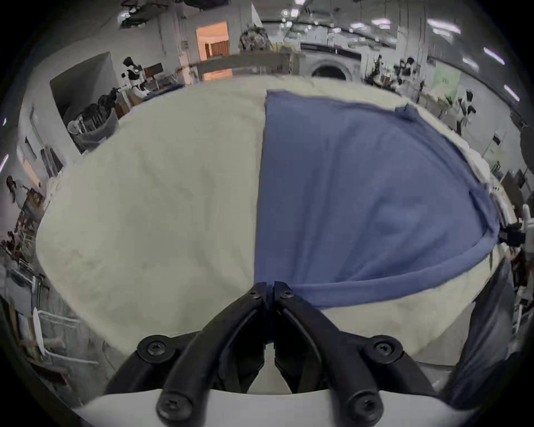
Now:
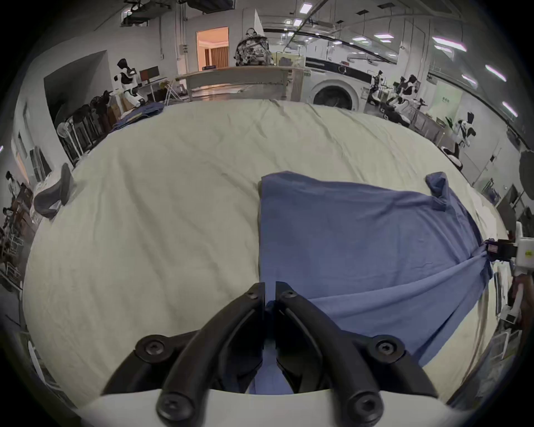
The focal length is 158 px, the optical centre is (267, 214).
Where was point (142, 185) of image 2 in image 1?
[190, 107]
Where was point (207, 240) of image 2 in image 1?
[238, 111]
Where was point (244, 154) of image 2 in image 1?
[256, 92]
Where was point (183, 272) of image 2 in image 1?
[224, 120]
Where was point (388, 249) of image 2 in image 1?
[351, 119]
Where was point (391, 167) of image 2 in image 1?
[362, 100]
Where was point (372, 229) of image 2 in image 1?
[338, 112]
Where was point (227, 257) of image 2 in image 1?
[250, 114]
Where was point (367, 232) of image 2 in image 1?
[334, 112]
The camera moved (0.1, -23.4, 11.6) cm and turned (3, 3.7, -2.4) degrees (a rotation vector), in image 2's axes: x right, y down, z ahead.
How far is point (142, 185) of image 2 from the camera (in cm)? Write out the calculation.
Same point in image 1: (190, 107)
Lens distortion: too large to triangulate
Estimated depth ~ 22.5 cm
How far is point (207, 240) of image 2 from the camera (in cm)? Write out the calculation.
Same point in image 1: (238, 111)
Lens distortion: too large to triangulate
Estimated depth ~ 17.7 cm
